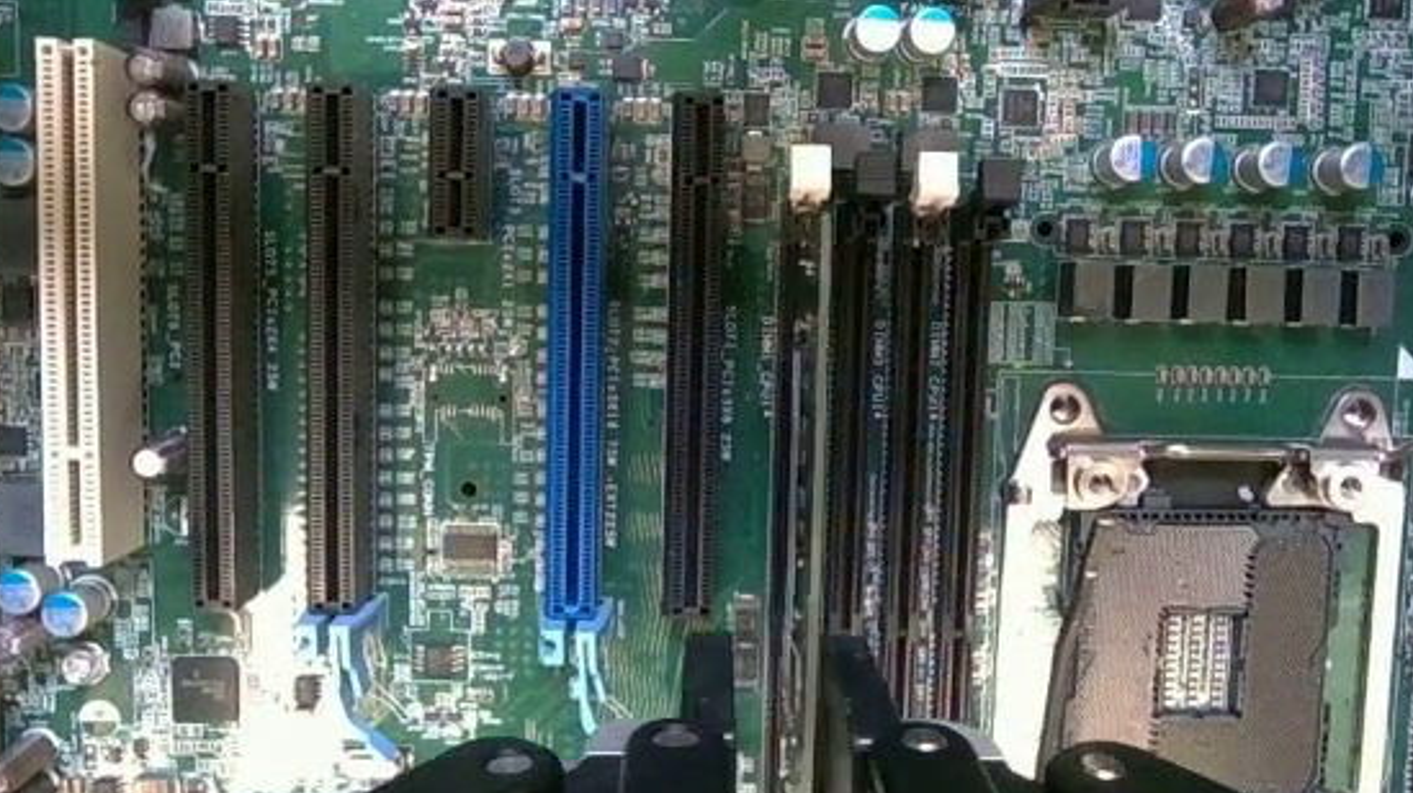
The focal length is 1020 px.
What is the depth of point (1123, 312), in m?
0.178
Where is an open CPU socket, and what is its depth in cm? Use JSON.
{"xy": [1205, 619], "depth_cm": 18.6}
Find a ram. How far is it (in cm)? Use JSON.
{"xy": [817, 482], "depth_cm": 18.2}
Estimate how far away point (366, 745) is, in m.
0.184
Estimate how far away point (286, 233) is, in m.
0.177
